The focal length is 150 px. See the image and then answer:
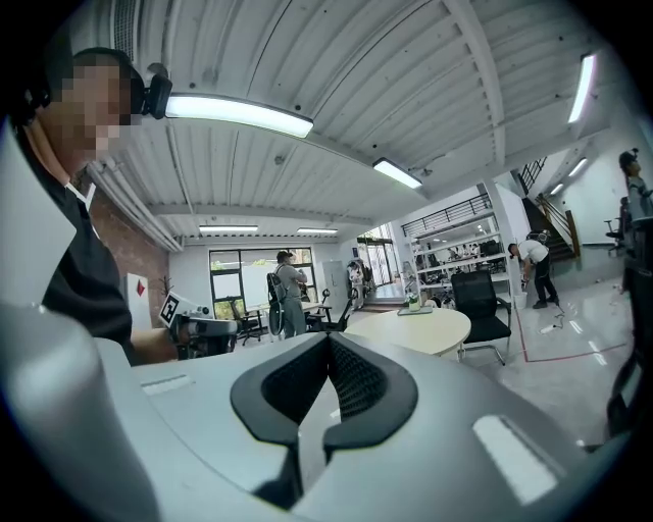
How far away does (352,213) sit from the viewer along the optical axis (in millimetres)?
4243

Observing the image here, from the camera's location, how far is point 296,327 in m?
2.181

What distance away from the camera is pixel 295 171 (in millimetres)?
2185

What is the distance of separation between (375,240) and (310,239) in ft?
8.543

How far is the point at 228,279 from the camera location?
14.127ft

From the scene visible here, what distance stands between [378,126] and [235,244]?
15.442 ft

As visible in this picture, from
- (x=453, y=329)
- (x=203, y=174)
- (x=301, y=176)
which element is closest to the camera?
(x=453, y=329)

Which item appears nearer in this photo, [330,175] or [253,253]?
[330,175]

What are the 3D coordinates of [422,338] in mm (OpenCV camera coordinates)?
(606, 511, 825)

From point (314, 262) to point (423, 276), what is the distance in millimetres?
3484

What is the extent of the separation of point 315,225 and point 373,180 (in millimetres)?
2385

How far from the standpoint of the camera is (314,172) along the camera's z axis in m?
2.295

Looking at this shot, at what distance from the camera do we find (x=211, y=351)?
244 mm

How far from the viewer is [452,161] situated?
214.6 cm

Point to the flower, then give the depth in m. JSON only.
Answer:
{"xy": [412, 301], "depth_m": 1.401}

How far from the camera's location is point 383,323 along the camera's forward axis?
1287 millimetres

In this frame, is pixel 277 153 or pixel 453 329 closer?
pixel 453 329

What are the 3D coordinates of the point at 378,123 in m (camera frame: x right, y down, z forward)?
(0.602, -1.619, 1.446)

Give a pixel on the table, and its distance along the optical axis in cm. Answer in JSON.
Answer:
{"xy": [418, 330], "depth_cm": 95.8}
